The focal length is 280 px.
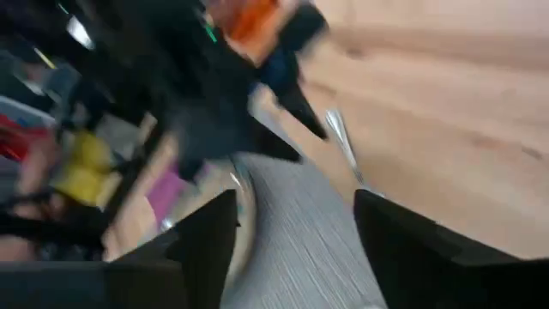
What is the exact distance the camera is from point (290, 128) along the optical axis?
371mm

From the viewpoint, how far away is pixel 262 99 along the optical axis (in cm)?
44.2

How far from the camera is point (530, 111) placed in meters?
0.205

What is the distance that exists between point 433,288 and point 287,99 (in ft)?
0.575

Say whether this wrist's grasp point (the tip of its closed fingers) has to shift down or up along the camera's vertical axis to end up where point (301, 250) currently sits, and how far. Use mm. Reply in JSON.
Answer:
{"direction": "down", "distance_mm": 77}

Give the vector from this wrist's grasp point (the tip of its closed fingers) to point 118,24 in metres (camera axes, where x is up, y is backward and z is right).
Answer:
(0.092, -0.044, -0.096)

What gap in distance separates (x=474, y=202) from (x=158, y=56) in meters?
0.250

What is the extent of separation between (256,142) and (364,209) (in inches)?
6.64

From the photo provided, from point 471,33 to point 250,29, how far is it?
1.302 ft

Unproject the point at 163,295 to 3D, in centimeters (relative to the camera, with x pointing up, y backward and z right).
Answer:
(-2.4, -4.8, -1.9)

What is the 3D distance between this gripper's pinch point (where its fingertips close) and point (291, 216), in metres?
0.210

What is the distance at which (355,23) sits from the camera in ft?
1.197

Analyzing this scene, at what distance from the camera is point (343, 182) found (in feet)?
0.940

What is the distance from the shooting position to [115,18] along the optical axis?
14.8cm

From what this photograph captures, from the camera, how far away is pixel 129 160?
65.3cm

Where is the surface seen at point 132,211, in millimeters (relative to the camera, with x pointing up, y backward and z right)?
(-118, -604, -305)

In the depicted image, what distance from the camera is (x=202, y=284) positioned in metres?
0.068

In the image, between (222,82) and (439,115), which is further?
(439,115)

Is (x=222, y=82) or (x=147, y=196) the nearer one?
(x=222, y=82)

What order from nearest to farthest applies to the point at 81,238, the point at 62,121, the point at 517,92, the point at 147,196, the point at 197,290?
the point at 197,290
the point at 517,92
the point at 147,196
the point at 81,238
the point at 62,121

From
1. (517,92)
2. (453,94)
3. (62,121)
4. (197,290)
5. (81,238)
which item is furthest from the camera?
(62,121)

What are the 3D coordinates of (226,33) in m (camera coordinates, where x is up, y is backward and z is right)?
(0.249, -0.561, -0.095)

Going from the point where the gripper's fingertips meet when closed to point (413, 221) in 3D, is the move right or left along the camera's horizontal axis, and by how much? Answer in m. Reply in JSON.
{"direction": "right", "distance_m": 0.028}

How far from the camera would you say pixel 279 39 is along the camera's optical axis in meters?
0.181

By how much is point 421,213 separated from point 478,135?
0.251 feet

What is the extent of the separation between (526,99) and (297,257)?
0.235 m

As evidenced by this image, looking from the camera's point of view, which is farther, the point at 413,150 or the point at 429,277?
the point at 413,150
